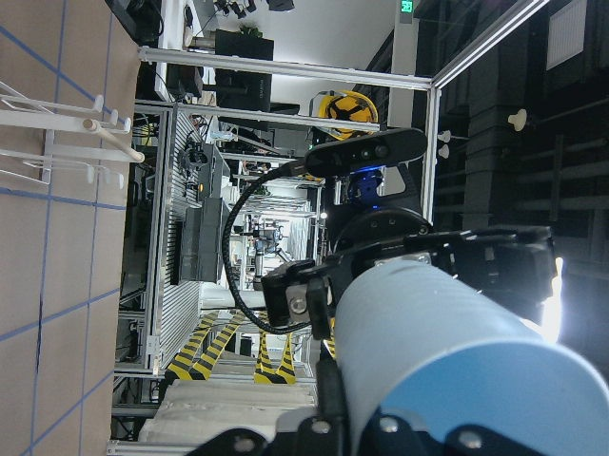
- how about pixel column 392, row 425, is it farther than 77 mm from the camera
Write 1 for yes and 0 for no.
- 1
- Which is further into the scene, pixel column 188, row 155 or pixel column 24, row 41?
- Pixel column 188, row 155
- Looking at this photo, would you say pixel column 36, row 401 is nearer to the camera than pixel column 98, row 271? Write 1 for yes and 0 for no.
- 1
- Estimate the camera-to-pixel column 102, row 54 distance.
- 1050 mm
